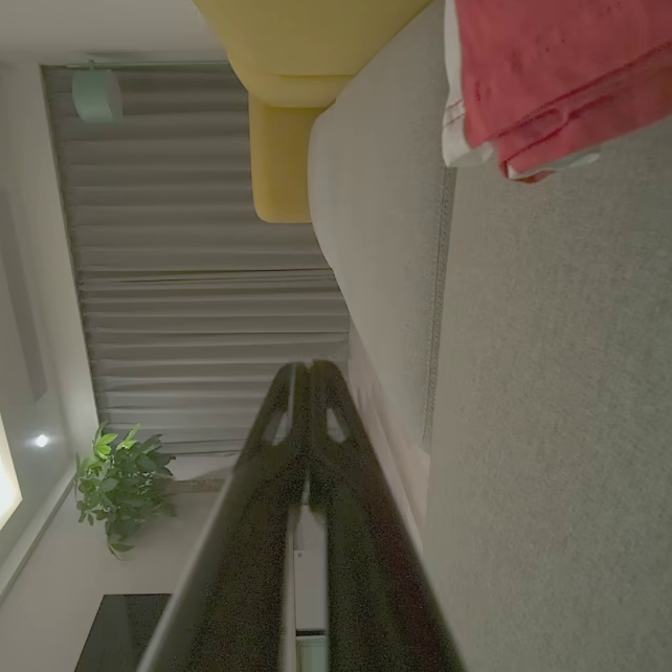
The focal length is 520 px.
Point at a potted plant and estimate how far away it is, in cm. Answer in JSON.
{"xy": [122, 476], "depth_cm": 334.3}
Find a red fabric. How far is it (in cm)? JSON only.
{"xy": [630, 14], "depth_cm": 10.5}
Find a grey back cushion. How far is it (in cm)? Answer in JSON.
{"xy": [379, 178], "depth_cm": 70.9}
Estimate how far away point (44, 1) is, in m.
1.844
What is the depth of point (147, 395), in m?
4.143
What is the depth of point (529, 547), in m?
0.244
